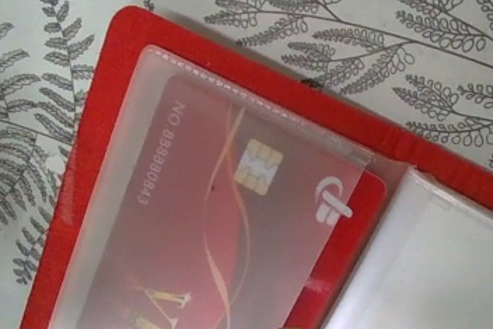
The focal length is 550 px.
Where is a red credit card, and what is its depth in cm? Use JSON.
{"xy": [234, 205], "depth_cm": 12.5}
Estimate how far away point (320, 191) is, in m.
0.119
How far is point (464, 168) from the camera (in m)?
0.113
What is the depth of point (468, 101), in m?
0.112
